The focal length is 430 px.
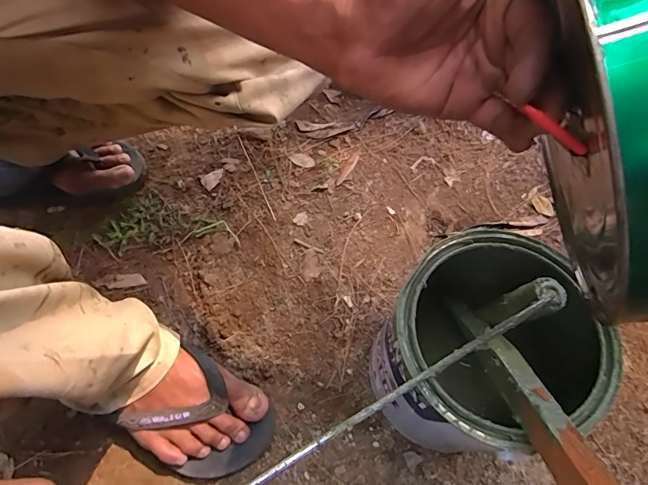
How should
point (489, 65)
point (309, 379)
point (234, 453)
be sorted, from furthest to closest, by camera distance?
1. point (309, 379)
2. point (234, 453)
3. point (489, 65)

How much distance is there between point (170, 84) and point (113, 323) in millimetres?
224

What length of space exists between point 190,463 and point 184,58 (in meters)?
0.398

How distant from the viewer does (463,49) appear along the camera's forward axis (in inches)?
9.71

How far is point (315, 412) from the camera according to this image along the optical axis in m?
0.478

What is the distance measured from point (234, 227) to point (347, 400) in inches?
10.51

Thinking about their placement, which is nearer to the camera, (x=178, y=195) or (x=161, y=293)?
(x=161, y=293)

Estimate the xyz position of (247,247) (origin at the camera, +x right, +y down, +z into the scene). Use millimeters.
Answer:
(-102, 7, 573)

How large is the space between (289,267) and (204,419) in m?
0.207

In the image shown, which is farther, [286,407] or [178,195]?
[178,195]

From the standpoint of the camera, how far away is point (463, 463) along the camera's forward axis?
17.98 inches

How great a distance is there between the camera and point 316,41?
25.0cm

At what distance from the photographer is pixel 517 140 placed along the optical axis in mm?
228

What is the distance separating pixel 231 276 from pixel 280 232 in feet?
0.290

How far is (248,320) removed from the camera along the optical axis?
0.525m

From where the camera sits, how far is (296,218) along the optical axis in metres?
0.592

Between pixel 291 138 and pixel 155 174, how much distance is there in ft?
0.679

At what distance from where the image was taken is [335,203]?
0.607m

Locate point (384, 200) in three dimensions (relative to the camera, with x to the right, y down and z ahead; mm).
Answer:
(86, -59, 610)

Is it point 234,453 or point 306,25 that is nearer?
point 306,25

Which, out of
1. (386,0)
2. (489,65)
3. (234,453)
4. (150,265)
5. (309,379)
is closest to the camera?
(386,0)

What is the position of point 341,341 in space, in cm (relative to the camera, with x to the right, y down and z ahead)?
(2.1, 11.8, 51.1)

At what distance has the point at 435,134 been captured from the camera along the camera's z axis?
66.0 cm
